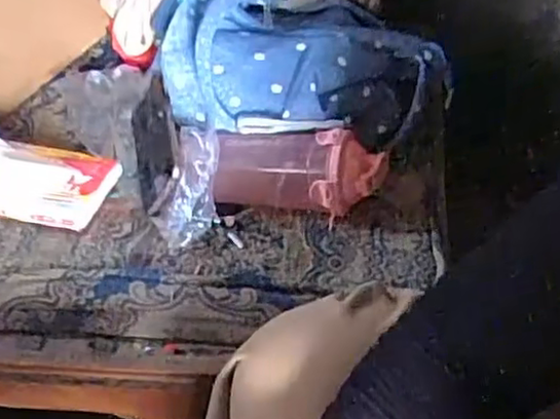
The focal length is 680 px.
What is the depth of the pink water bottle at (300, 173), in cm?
70.5
